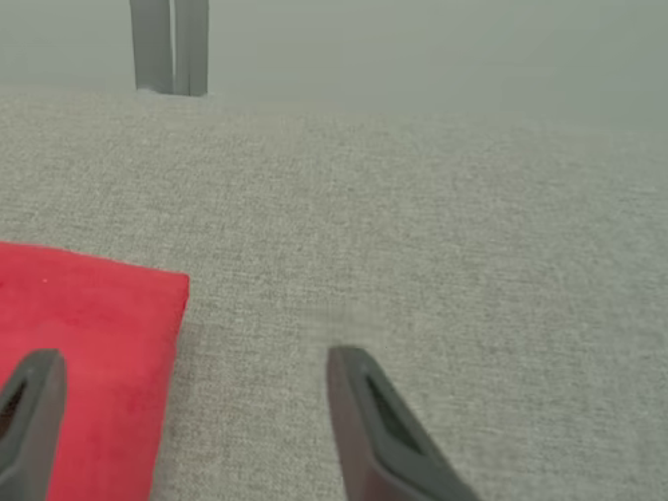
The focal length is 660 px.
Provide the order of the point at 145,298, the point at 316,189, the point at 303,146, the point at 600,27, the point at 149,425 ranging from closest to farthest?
the point at 149,425 < the point at 145,298 < the point at 316,189 < the point at 303,146 < the point at 600,27

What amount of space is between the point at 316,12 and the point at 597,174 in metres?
0.374

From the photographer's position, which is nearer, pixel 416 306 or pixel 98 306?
pixel 98 306

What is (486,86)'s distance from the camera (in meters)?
0.664

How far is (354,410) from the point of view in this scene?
96 mm

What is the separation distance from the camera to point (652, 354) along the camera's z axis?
22.1cm

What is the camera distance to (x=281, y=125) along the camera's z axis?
34.0 centimetres

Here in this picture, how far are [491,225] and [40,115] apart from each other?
0.711ft

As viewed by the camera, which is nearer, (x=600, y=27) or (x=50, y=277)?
(x=50, y=277)

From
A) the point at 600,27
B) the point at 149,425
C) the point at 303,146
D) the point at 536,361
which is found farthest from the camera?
the point at 600,27

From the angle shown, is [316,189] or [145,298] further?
[316,189]

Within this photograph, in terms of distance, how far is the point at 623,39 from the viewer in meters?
0.640

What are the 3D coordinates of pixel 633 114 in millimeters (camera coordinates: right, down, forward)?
(259, -118, 677)

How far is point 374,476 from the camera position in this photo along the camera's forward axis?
85 millimetres

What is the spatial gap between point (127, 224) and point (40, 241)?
0.033 m

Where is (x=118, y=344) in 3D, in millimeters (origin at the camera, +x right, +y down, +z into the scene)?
(-52, 23, 154)

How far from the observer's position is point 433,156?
12.64 inches

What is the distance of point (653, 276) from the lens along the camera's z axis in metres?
0.256

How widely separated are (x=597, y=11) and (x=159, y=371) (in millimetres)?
580

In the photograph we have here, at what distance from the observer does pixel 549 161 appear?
1.078 feet

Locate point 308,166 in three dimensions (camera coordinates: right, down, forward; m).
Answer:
(-0.012, -0.036, 0.295)

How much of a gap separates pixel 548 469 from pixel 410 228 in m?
0.106

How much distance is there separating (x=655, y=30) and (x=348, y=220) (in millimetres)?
484
